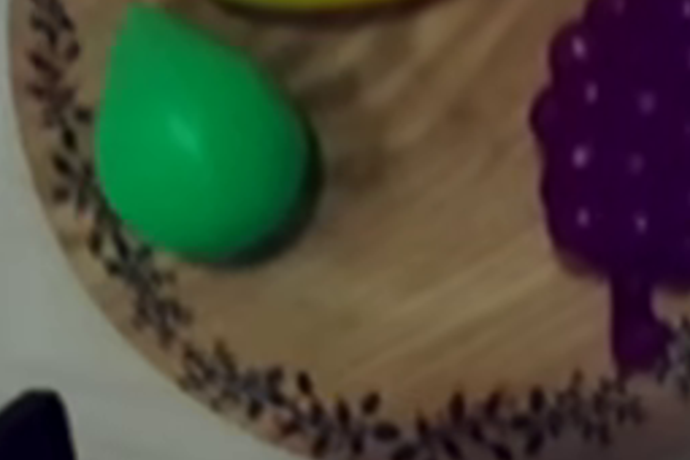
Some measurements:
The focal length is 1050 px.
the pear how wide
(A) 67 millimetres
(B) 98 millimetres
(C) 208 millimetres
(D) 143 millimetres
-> (A) 67 millimetres
